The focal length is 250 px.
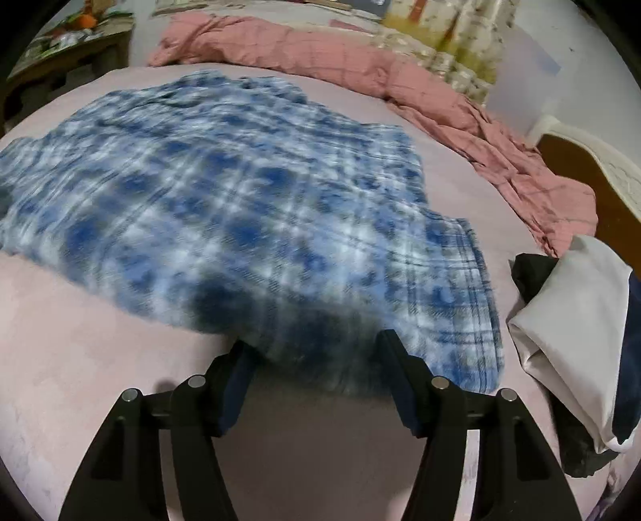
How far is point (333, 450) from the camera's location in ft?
0.305

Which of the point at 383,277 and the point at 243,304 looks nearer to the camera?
the point at 243,304

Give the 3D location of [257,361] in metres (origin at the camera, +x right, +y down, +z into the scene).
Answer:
(-0.028, 0.041, 0.104)

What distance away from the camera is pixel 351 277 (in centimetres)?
13.6

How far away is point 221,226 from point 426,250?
13.5 cm

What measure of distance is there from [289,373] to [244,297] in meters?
0.042

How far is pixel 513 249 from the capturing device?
0.999 ft

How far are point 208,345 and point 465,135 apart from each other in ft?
2.386

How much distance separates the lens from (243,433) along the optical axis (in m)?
0.089

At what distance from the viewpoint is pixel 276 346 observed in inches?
4.10

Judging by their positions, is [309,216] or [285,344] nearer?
[285,344]

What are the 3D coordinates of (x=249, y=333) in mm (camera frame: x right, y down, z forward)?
(-31, 27, 102)

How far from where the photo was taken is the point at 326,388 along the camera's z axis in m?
0.111

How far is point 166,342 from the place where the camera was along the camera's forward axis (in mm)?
101

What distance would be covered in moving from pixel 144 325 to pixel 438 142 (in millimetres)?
701

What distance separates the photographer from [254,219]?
0.137 meters

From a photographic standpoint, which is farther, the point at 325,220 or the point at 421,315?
the point at 325,220

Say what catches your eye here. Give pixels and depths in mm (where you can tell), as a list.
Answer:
- blue plaid shirt (240, 209): 138 mm
- bed (100, 360)
- pink quilt (360, 67): 632 mm
- headboard (580, 172)
